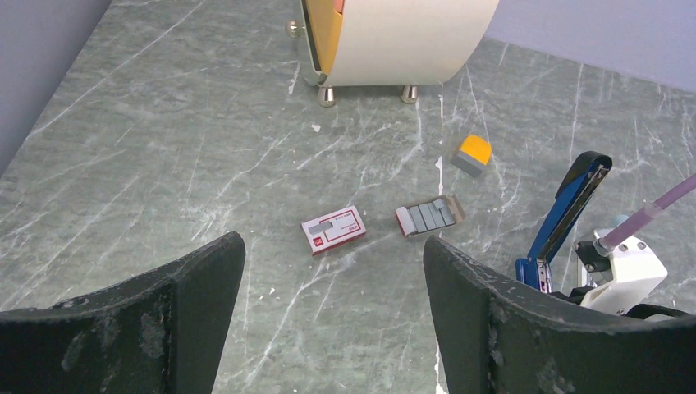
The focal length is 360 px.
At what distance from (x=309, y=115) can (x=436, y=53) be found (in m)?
0.184

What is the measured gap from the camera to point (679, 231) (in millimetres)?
529

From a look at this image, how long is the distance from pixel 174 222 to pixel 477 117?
0.448m

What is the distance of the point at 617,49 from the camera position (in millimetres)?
621

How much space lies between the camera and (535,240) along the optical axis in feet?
1.425

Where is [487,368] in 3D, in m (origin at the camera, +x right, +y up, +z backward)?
(0.033, -0.040, -0.083)

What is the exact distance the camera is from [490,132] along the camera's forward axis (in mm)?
538

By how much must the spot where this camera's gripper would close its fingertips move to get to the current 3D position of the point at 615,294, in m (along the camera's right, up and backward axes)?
(0.210, -0.055, -0.117)

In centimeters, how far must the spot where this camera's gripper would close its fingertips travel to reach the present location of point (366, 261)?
27.7

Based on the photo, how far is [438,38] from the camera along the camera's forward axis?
0.374 metres

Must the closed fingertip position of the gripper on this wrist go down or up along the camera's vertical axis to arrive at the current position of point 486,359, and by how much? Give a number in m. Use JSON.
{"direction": "down", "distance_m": 0.020}

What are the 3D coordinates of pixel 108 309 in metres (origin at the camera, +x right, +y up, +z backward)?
(-0.047, -0.022, -0.069)

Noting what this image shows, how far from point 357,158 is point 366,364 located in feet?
0.823

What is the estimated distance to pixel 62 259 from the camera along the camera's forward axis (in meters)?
0.360

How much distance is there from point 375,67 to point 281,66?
6.82 inches

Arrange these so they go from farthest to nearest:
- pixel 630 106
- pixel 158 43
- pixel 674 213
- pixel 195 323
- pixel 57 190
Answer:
pixel 630 106 > pixel 674 213 > pixel 158 43 > pixel 57 190 > pixel 195 323

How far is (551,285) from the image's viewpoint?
1.400ft

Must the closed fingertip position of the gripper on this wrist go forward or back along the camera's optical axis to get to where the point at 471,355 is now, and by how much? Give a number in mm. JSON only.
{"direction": "back", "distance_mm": 56}

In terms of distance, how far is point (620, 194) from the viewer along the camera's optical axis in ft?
1.762

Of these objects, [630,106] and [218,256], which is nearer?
[218,256]

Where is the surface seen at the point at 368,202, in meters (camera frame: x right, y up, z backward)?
(0.027, -0.004, -0.451)

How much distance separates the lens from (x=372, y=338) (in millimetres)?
386

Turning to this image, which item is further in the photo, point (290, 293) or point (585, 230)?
point (585, 230)

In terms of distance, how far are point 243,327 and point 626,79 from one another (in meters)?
0.780

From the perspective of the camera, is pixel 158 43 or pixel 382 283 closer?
pixel 382 283

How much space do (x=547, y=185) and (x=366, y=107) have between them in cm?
28.8

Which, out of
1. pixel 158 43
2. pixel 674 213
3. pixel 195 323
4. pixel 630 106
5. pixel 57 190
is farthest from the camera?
pixel 630 106
